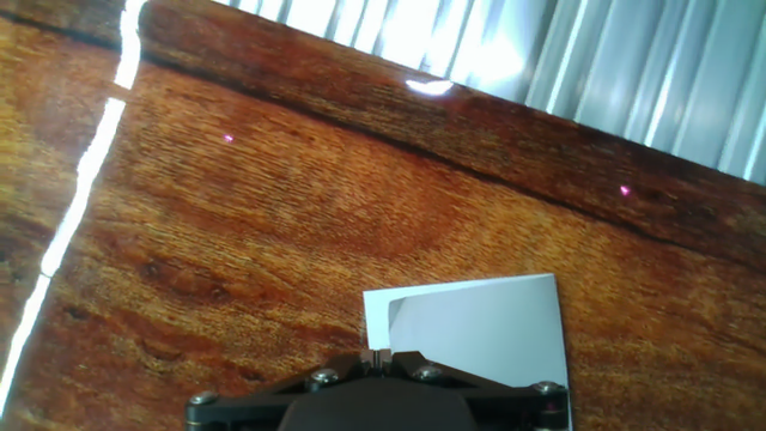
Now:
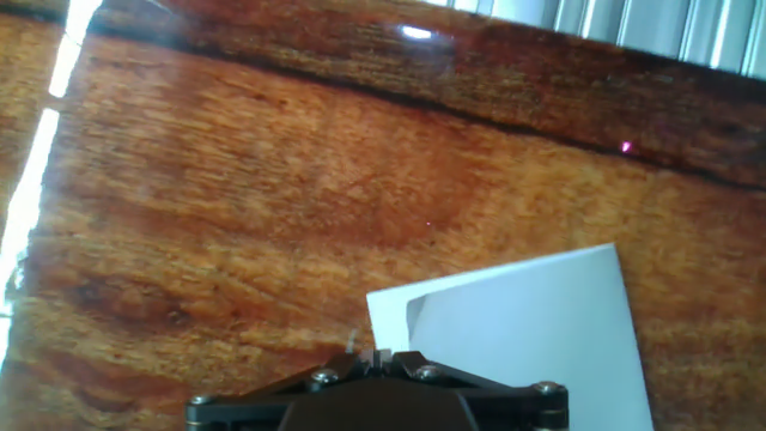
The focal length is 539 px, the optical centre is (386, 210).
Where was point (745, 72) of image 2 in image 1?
[672, 152]
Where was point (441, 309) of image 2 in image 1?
[417, 309]
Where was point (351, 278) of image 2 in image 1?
[352, 278]
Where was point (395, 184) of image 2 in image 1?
[392, 211]
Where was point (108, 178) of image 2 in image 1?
[174, 183]
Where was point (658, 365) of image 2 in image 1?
[581, 369]
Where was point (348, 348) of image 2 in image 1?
[346, 331]
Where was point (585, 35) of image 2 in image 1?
[549, 111]
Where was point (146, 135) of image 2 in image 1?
[206, 154]
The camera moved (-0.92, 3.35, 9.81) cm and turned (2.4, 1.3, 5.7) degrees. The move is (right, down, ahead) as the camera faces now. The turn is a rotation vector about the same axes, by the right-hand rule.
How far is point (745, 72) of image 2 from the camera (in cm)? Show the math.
Match in image 1: (672, 152)
Lens distortion: small
With the camera's turn undone = (672, 152) rotated by (-2.4, -1.3, -5.7) degrees = (649, 148)
Shift in x = 649 - 745 = -96 px
Pixels from centre = 649 - 386 = 263 px
Depth = (focal length * move right - pixels from centre * move ahead) / shift = (539 * (-0.92) - 263 * 9.81) / (-96) = (-495.88 - 2580.03) / (-96) = -3075.91 / (-96) = 32.0 cm
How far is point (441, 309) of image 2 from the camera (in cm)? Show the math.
Match in image 1: (417, 309)
Lens distortion: small
With the camera's turn undone = (417, 309) rotated by (-2.4, -1.3, -5.7) degrees = (416, 329)
Shift in x = 416 - 441 = -25 px
Pixels from centre = 416 - 386 = 30 px
Depth = (focal length * move right - pixels from centre * move ahead) / shift = (539 * (-0.92) - 30 * 9.81) / (-25) = (-495.88 - 294.3) / (-25) = -790.18 / (-25) = 31.6 cm
